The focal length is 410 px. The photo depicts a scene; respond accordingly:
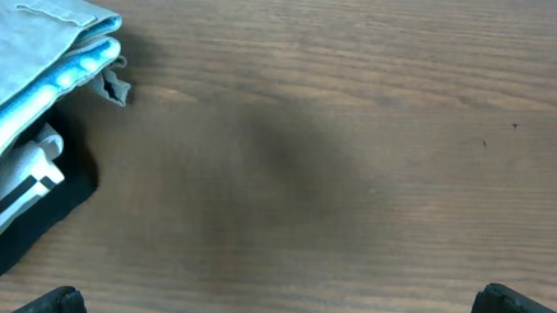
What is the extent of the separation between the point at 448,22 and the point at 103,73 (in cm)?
33.2

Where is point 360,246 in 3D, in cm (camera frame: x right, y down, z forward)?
(6.4, 7.0, 32.0)

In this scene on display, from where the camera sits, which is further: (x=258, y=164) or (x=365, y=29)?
(x=365, y=29)

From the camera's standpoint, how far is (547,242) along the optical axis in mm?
329

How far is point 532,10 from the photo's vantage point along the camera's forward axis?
43.3 cm

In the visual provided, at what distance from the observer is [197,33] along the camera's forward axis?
397 millimetres

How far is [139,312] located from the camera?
0.29 meters

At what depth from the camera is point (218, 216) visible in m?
0.32

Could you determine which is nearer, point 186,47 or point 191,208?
point 191,208

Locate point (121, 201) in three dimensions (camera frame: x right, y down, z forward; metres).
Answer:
(-0.123, 0.036, 0.324)

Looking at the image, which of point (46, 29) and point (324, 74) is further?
point (324, 74)

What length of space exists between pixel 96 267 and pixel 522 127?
379mm

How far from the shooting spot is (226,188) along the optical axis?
33.4 centimetres

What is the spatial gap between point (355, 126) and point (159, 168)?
17.0 cm

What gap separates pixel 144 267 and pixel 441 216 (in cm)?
23.6

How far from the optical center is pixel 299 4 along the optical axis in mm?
419

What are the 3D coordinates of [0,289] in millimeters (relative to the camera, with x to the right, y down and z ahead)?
(-199, 95, 293)

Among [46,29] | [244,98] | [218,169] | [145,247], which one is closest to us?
[46,29]

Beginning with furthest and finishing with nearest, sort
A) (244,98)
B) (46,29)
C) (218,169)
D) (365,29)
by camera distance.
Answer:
(365,29) → (244,98) → (218,169) → (46,29)

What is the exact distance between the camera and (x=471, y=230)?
330 millimetres

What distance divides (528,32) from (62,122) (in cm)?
45.2

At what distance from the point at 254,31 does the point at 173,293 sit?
0.818ft

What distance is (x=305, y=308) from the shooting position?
0.980 feet
